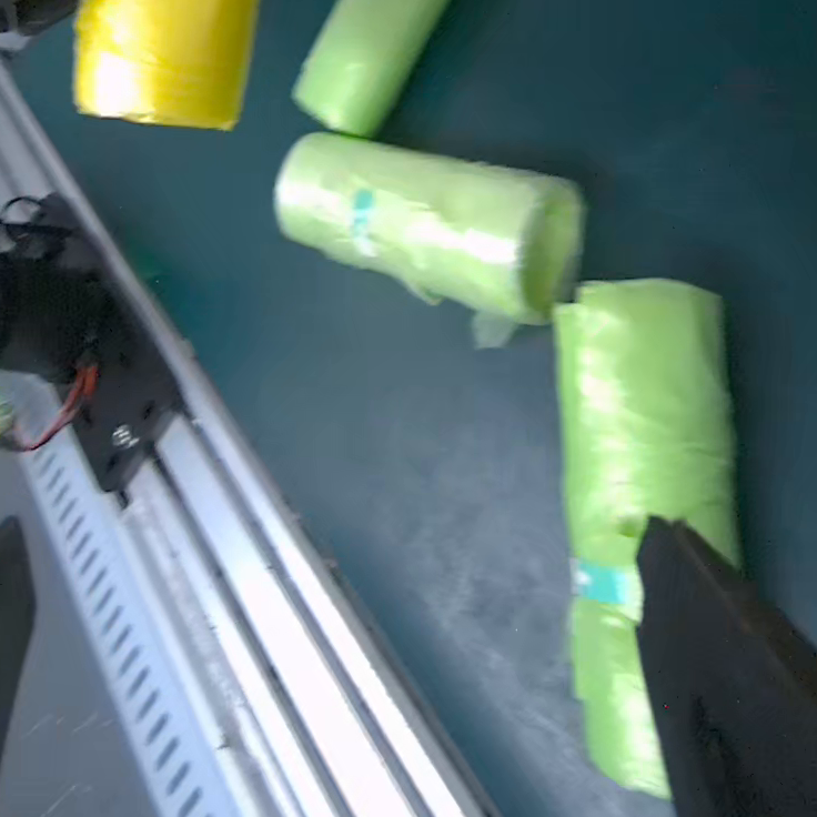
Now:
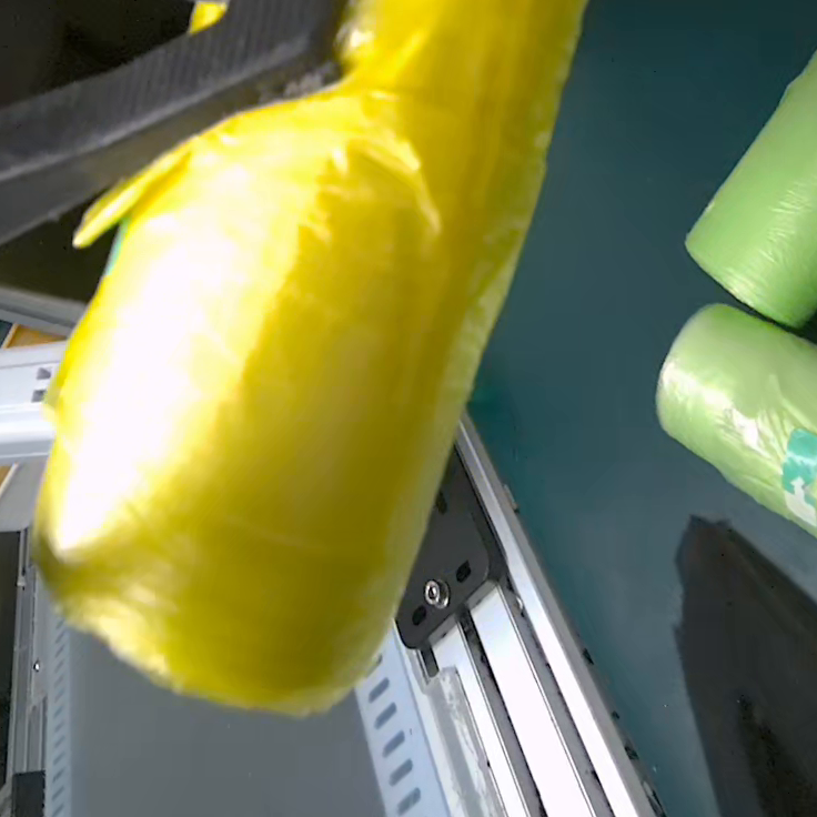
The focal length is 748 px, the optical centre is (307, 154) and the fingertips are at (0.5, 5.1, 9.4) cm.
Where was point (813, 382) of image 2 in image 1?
[368, 159]
